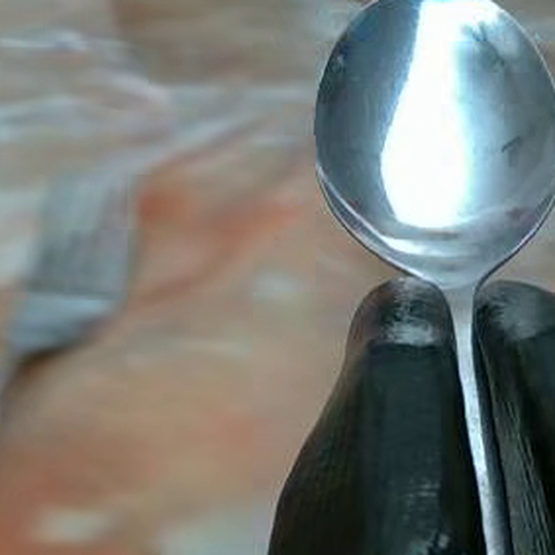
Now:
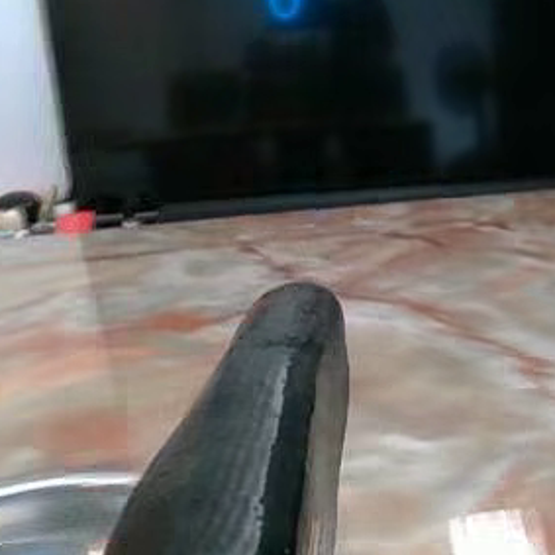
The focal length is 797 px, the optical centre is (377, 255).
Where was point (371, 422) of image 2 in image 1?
[118, 59]
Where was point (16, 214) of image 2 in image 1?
out of view
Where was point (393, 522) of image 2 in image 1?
[29, 175]
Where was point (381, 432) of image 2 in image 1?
[118, 71]
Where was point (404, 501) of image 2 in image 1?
[67, 152]
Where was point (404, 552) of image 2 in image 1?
[6, 210]
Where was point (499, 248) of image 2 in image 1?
out of view
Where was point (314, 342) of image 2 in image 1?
on the gripper
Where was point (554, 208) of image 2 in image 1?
out of view
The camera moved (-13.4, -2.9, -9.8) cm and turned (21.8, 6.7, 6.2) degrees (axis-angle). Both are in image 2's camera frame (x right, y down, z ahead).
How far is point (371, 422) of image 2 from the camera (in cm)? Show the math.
Match in image 1: (118, 59)
Lens distortion: small
With the camera's turn undone = (118, 59) rotated by (-21.8, -6.7, -6.2) degrees = (10, 400)
Shift in x = 10 - 371 = -361 px
Pixels from centre = 10 - 377 = -367 px
Depth = (focal length * move right - pixels from centre * move ahead) / shift = (797 * (-13.4) - (-367) * (-9.8)) / (-361) = (-10679.8 - 3596.6) / (-361) = -14276.4 / (-361) = 39.5 cm
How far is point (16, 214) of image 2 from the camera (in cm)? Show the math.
Match in image 1: out of view, so can't triangulate
Depth by eye ≈ 151.2 cm
